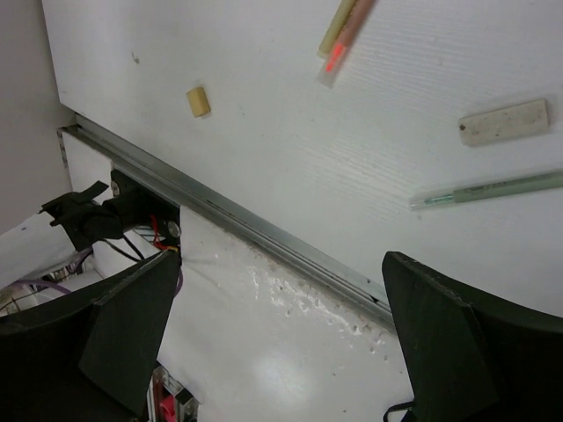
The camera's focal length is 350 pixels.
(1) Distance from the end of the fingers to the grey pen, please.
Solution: 0.216 metres
